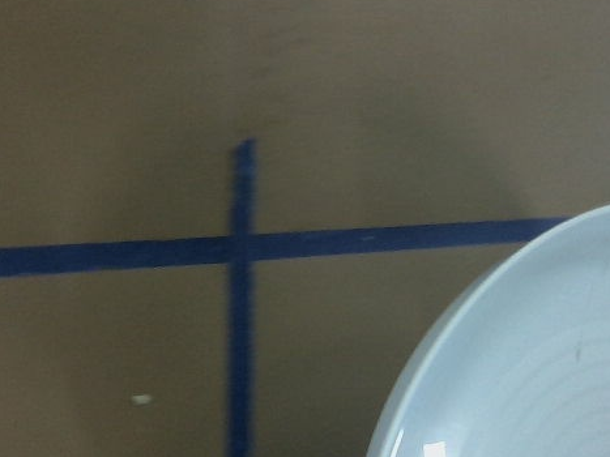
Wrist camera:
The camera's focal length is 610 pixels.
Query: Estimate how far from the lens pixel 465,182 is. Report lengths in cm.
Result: That's 23.7 centimetres.
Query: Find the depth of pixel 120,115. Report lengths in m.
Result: The camera is 0.207 metres from pixel 120,115.
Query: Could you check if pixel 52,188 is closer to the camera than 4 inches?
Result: no
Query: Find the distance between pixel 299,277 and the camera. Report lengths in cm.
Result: The camera is 22.1 centimetres from pixel 299,277.
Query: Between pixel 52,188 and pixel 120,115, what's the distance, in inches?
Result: About 1.3 inches, straight-line.
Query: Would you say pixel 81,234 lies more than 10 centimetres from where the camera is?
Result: yes
